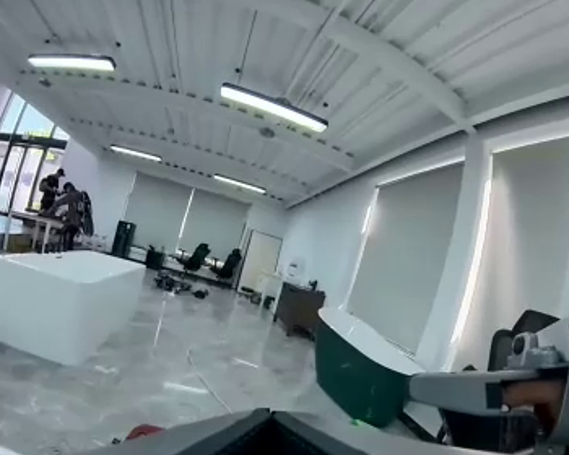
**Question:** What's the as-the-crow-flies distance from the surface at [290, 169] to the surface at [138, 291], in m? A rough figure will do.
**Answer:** 3.7 metres

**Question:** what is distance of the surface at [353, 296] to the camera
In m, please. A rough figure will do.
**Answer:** 3.3 metres

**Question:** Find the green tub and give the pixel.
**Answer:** [376, 369]

